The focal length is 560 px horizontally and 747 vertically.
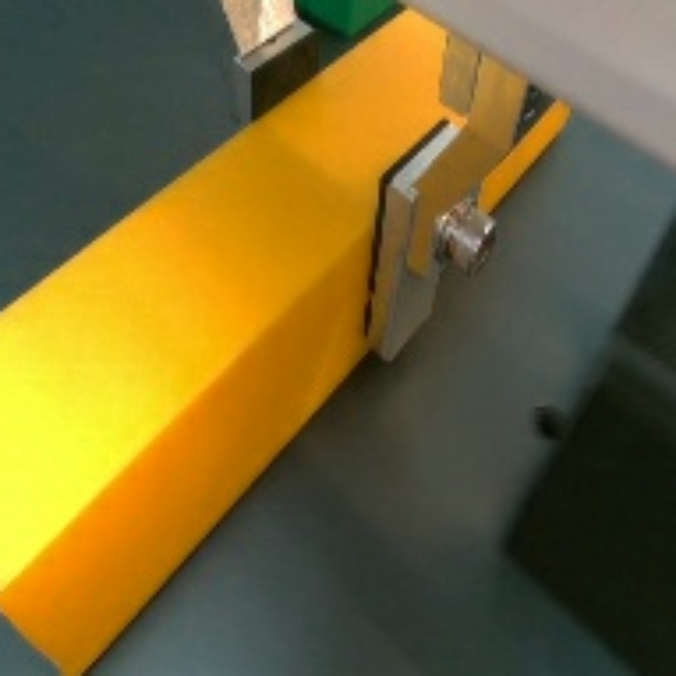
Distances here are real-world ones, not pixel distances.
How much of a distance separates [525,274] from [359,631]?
0.097m

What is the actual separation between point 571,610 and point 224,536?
76 mm

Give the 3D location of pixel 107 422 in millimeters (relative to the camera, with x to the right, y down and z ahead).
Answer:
(-38, 10, 88)

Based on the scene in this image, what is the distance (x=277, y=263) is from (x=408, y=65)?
0.208 ft

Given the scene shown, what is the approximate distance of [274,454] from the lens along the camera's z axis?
12.7 centimetres

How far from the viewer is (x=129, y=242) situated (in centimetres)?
10.7

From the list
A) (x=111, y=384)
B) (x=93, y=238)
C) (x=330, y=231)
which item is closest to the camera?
(x=111, y=384)

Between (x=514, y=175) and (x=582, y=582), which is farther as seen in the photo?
(x=514, y=175)

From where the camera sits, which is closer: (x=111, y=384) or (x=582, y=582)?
(x=111, y=384)

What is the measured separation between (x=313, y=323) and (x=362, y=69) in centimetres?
5.9

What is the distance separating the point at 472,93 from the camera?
0.321 feet

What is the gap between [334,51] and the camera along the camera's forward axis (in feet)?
0.732

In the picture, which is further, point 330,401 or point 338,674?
point 330,401

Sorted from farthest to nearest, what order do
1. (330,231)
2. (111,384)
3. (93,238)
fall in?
(93,238) → (330,231) → (111,384)

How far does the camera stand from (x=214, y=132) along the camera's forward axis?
0.192 metres

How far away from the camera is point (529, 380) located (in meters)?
0.150

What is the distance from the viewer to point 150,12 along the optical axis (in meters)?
0.229

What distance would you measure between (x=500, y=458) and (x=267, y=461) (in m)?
0.057

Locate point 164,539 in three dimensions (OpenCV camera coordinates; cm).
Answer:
(-3.3, 2.9, 10.3)

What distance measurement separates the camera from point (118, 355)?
9.4cm

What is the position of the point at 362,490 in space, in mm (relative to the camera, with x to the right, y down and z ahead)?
(6, 27, 130)

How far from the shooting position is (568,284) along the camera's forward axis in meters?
0.169
